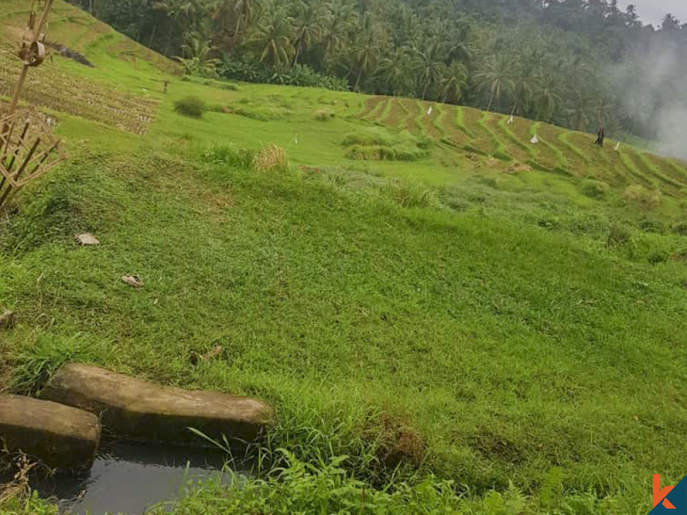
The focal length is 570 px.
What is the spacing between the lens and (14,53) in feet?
8.46

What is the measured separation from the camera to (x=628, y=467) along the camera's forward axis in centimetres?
362

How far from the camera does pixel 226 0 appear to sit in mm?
34125

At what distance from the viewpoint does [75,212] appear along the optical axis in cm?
508

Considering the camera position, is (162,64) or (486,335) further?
(162,64)

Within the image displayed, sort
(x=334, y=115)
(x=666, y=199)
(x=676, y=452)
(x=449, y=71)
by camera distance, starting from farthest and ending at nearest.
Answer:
(x=449, y=71), (x=334, y=115), (x=666, y=199), (x=676, y=452)

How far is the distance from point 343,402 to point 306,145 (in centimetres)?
1135

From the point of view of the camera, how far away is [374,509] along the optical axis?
2633 millimetres

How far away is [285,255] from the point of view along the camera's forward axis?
5.64 meters

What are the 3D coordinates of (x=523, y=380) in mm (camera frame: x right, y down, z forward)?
(1427, 971, 4484)

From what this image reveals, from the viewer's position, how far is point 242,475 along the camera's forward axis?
2943mm

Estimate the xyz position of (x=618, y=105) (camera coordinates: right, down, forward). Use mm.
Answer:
(20548, -11364, 42312)

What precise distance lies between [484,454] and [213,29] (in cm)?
3699

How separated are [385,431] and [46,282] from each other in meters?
2.61

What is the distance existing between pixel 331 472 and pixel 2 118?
2306 millimetres

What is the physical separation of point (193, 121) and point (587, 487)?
11.6 m

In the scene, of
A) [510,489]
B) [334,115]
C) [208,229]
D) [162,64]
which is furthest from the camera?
[162,64]

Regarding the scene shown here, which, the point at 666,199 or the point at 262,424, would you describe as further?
the point at 666,199

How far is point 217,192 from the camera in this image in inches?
261

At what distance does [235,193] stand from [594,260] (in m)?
4.64

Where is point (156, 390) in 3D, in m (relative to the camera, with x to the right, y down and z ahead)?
(-1.06, 0.76, 3.23)

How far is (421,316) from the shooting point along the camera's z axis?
5.14 m

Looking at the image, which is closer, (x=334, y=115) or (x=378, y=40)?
(x=334, y=115)
